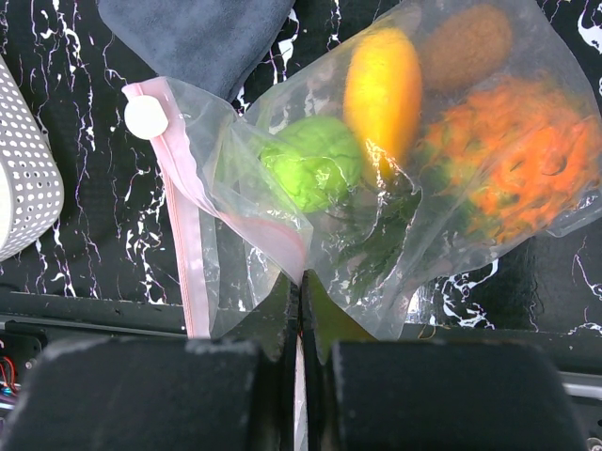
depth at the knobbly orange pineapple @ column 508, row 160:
0.263 metres
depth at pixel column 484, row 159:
0.270 metres
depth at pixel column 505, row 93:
0.273 metres
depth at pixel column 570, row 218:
0.284 metres
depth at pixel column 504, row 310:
0.314 metres
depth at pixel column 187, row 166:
0.147 metres
